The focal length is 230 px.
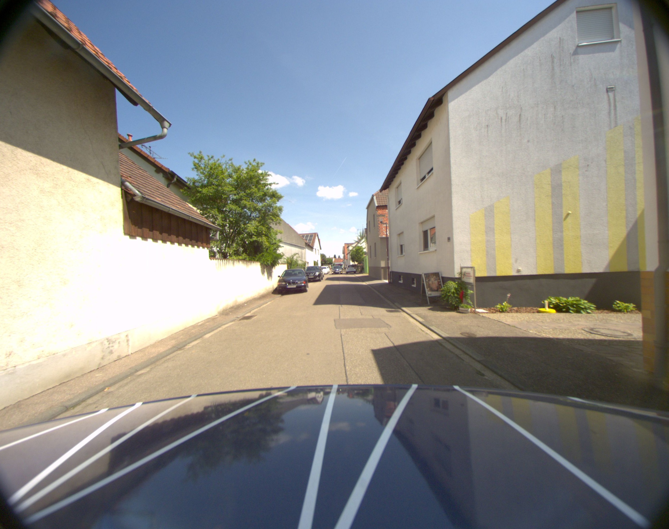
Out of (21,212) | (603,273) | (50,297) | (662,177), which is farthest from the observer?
(603,273)

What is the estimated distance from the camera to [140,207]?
14.6 ft

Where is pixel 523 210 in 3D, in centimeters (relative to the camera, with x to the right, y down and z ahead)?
(582, -175, 729)

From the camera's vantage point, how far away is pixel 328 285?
19.1 metres

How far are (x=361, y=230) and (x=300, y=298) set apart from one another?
33774mm

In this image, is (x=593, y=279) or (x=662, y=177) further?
(x=593, y=279)

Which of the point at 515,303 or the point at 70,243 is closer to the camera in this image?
the point at 70,243

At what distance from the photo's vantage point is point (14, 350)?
288 centimetres

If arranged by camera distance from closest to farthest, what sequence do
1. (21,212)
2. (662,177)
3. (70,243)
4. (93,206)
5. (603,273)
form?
(662,177) < (21,212) < (70,243) < (93,206) < (603,273)

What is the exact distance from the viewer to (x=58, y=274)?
11.1ft

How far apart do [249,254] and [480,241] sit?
1083cm

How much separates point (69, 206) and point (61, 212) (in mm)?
180

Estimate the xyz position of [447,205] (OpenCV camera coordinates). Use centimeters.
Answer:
(375, -205, 789)

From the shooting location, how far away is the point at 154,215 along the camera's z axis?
4.92 meters

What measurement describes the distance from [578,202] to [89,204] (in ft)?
38.7

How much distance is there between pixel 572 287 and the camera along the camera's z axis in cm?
712

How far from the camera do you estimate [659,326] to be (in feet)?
8.84

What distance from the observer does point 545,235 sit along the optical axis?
721 centimetres

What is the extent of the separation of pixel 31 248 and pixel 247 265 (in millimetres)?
7794

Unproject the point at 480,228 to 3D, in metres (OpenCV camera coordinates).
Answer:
(4.59, -1.21, 7.46)

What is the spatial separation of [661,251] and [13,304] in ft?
25.5

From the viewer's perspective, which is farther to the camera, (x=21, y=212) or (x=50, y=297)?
(x=50, y=297)

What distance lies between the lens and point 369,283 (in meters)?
20.0
